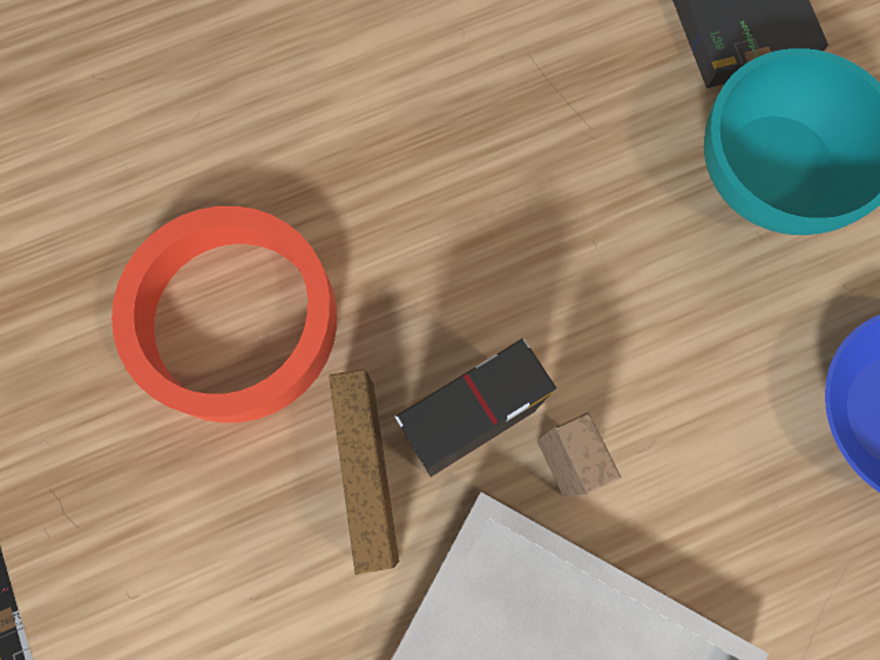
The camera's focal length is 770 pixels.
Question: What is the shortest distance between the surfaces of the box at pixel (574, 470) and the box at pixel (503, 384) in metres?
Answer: 0.011

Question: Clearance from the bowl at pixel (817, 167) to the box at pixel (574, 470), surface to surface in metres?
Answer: 0.120

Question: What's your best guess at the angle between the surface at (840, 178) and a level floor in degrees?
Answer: 43

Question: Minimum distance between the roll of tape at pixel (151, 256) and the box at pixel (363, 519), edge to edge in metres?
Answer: 0.012

